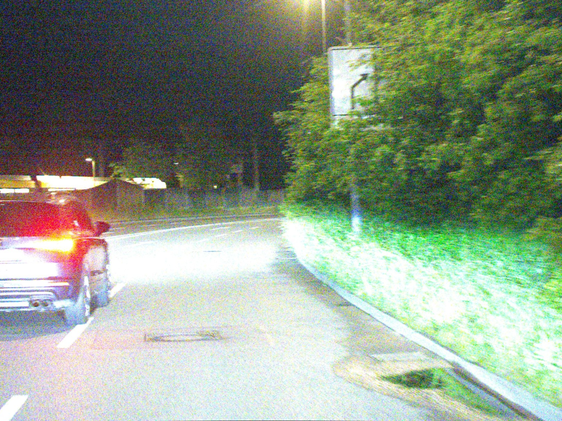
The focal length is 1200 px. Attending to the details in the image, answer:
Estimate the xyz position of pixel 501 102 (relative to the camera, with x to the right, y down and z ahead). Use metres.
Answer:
(2.57, -1.25, 14.10)

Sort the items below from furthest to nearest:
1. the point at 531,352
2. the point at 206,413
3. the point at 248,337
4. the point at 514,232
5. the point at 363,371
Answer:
the point at 514,232 > the point at 248,337 > the point at 363,371 > the point at 531,352 > the point at 206,413

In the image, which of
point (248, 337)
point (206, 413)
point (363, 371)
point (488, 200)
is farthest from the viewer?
point (488, 200)

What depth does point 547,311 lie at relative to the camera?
1093 centimetres

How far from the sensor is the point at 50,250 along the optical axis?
13043mm

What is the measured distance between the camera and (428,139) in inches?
670

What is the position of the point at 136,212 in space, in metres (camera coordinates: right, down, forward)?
(-9.07, 0.14, 75.37)

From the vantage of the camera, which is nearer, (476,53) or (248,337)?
(248,337)

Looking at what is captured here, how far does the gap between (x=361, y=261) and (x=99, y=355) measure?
7347 millimetres

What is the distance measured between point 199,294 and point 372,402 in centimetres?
1010

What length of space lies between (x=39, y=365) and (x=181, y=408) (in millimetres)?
2618

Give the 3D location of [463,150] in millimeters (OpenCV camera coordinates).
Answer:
(2459, -802, 16303)

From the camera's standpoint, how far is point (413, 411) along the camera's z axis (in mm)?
8506

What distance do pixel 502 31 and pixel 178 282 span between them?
9580 mm

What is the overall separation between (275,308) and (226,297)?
2183 mm

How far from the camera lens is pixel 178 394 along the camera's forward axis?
935 centimetres

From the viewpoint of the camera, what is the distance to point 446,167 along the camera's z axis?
16185mm

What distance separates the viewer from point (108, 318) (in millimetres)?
15284

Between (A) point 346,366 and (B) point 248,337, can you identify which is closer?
(A) point 346,366

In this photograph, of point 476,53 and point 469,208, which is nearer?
point 476,53

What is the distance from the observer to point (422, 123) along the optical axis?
17918 mm

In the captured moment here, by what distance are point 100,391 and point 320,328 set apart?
14.8ft

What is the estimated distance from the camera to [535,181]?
13.4 m
